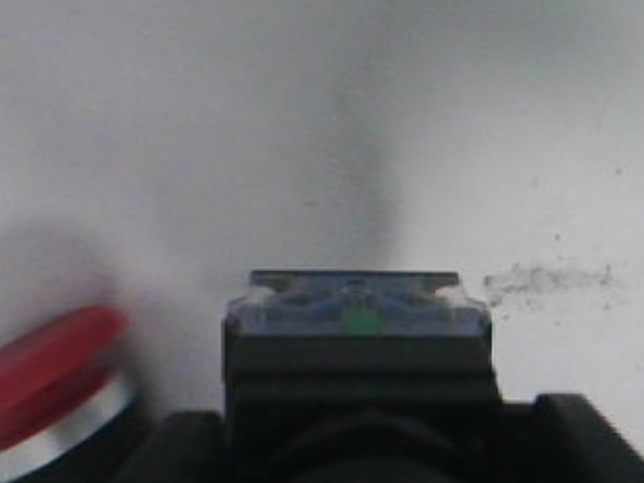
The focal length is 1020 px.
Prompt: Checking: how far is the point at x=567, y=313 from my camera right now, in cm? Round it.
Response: About 19 cm from the camera.

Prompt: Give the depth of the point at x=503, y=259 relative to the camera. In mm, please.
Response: About 186 mm from the camera.

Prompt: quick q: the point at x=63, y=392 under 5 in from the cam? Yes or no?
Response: no

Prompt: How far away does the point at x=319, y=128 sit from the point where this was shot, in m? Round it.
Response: That's 0.18 m.

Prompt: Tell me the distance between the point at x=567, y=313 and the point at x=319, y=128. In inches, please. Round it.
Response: Straight line: 2 in.

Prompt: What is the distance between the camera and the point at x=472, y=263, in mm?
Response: Close to 186 mm.

